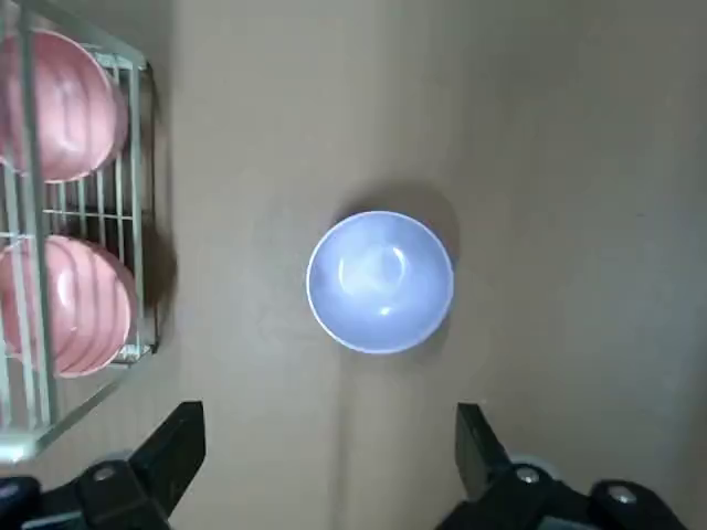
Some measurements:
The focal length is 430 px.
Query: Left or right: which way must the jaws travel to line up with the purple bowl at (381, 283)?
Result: Right
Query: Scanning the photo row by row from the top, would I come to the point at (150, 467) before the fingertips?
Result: No
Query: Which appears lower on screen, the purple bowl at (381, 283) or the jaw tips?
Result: The jaw tips
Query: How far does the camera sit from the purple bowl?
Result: Around 43.7cm
